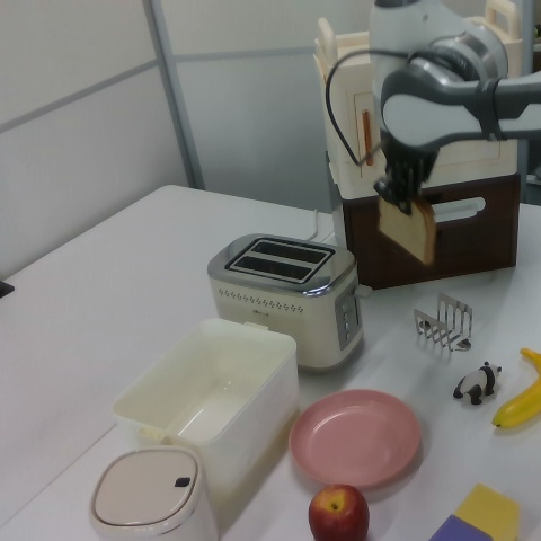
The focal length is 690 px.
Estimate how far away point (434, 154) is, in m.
1.059
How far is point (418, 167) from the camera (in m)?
1.032
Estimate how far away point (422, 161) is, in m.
1.024
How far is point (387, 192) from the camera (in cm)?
100.4
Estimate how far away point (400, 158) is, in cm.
98.1
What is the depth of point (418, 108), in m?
0.767
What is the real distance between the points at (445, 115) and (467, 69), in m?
0.074
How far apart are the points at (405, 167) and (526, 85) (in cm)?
32.8
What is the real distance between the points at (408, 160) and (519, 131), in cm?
26.9
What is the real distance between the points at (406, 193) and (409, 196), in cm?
1.2
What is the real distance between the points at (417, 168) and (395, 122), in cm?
24.6
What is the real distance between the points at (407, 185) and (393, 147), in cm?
8.2
